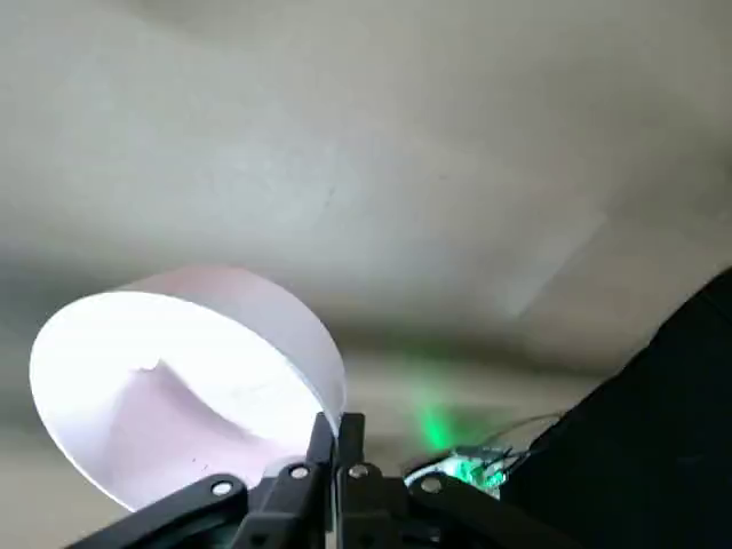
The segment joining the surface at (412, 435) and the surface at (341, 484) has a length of 67.8 centimeters.
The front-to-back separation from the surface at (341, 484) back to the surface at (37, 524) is 52.0 centimeters.
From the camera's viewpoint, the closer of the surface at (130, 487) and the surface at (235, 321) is the surface at (235, 321).
